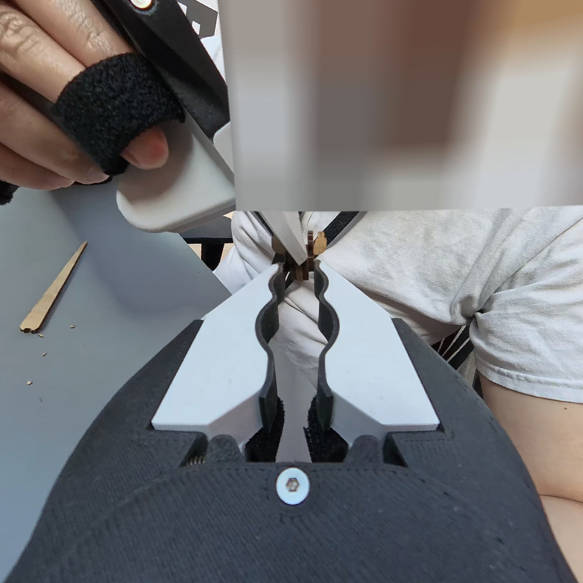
Input: need distance the grey counter located at (38, 426) to the small wooden model located at (305, 258)
(in meters) Return JSON.
Output: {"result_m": 0.158}
Input: Distance, pixel (105, 357) to the loose wooden strip located at (53, 291), in meters? Return JSON.
Output: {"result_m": 0.064}
Input: Compute the norm of the vector from pixel (65, 102) to pixel (364, 237). (in meters) Return JSON.
Output: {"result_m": 0.257}
Input: Quick one: pixel (197, 397) or the loose wooden strip located at (53, 291), which is farther out from the camera? Return JSON.
Output: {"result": "loose wooden strip located at (53, 291)"}
Input: Is the small wooden model located at (305, 258) in excess of 0.3 meters from the lens? Return JSON.
Output: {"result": false}
